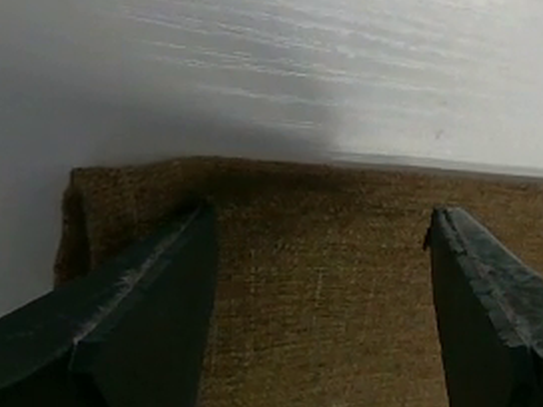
Find the distance between point (74, 12) and the camera.
Answer:
5.0 in
What depth would a depth sensor at the camera report for point (200, 108)?
Answer:
5.7 in
Point (516, 180) and point (326, 248): distance?
Answer:
2.0 in
So how far away from us is point (374, 302) in this picture?
Answer:
7.2 in
Between point (442, 288) and point (200, 108), what's the distance?
Answer:
2.1 in
From point (74, 12), how far is point (14, 188)?
Answer:
1.3 in
